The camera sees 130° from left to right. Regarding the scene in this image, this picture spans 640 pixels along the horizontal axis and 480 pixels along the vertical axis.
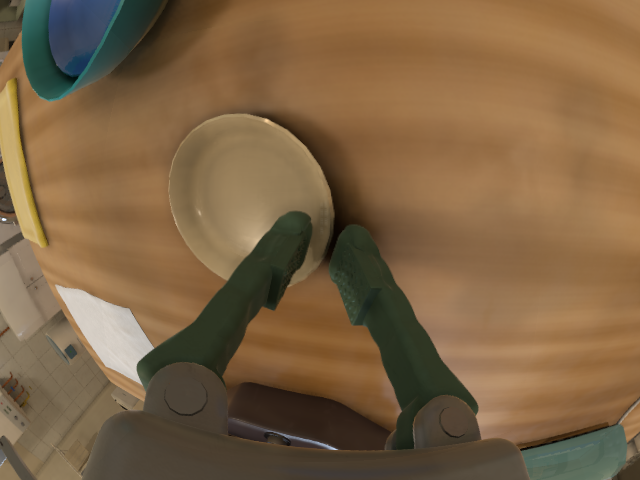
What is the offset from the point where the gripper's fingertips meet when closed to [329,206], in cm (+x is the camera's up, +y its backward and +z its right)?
(1.7, 0.9, 0.4)

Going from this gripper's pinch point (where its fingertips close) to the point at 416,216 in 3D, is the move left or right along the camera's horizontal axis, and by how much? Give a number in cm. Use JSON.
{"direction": "right", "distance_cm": 4.9}

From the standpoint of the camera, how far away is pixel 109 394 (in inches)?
81.52

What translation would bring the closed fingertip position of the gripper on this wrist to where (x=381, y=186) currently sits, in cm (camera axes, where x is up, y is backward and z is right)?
(2.9, 0.0, 3.0)

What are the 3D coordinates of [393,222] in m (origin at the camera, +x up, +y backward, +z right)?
(0.009, -0.143, 0.038)

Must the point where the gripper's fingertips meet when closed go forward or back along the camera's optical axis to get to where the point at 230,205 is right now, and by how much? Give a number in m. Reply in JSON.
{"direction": "forward", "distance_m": 0.024}

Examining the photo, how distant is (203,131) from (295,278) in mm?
92

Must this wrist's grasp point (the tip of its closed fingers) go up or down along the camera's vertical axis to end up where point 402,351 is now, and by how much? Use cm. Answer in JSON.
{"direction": "down", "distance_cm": 3.3}

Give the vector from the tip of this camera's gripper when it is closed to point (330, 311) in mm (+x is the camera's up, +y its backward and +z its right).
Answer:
(-45, -45, 6)

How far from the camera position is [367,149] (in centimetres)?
12.9

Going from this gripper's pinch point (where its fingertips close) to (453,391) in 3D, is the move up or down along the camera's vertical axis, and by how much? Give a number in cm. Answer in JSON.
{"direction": "down", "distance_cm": 4.2}

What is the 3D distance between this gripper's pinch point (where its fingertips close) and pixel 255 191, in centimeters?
4.9

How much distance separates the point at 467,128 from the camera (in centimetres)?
11.2

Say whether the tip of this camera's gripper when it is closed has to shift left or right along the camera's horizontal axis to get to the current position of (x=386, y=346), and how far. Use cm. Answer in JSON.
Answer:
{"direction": "right", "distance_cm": 2.3}

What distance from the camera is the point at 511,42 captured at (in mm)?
86

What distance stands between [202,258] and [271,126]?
0.308ft

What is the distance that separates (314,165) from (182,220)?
0.09 m

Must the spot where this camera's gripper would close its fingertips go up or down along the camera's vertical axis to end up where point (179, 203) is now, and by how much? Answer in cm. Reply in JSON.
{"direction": "up", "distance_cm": 2.4}

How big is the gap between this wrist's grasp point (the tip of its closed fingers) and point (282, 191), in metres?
0.04

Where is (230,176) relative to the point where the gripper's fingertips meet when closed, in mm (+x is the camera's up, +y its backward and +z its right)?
(38, -15, -51)
